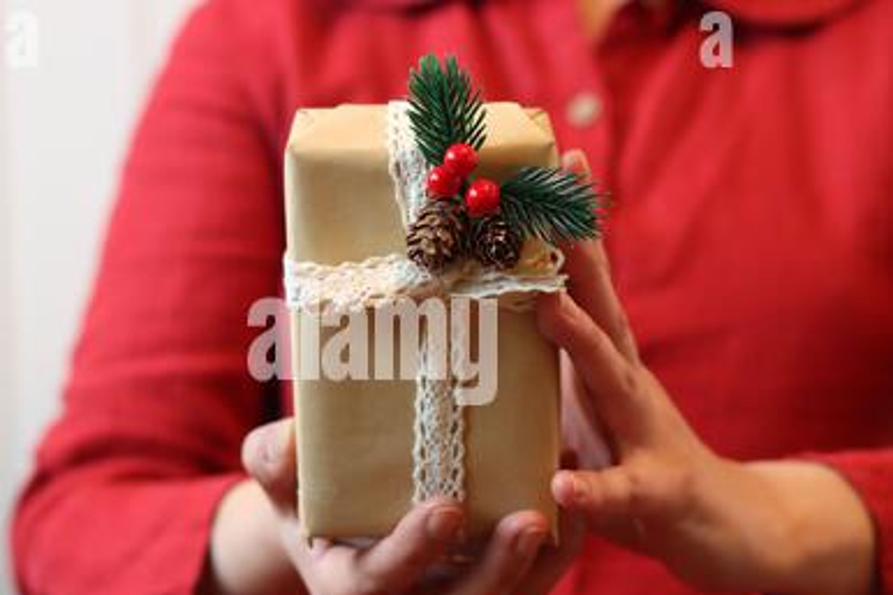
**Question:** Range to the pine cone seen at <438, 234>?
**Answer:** Around 24.2 inches.

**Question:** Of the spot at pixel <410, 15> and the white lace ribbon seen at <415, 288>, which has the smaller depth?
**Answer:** The white lace ribbon seen at <415, 288>.

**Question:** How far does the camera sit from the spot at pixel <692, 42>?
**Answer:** Around 35.1 inches.

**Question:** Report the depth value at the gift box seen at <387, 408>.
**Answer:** Around 25.9 inches.

